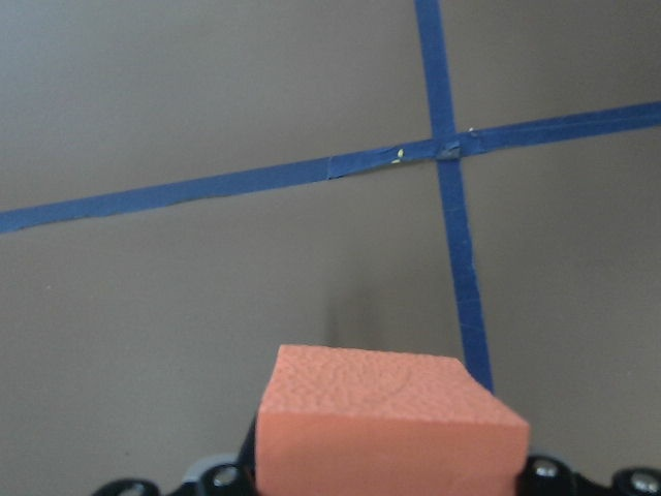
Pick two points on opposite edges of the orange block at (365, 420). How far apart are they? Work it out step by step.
Physical span ≈ 5.9 cm
Opposite edges: (257, 420), (523, 420)
Apparent span = 523 − 257 = 266 px
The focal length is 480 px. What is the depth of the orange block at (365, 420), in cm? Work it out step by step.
Depth = focal length × physical span / apparent span = 480 × 5.9 / 266 = 10.6 cm
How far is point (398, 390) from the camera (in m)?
0.12
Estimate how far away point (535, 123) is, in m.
0.20
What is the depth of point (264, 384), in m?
0.21
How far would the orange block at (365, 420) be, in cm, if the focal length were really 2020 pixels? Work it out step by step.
Depth = focal length × physical span / apparent span = 2020 × 5.9 / 266 = 44.8 cm
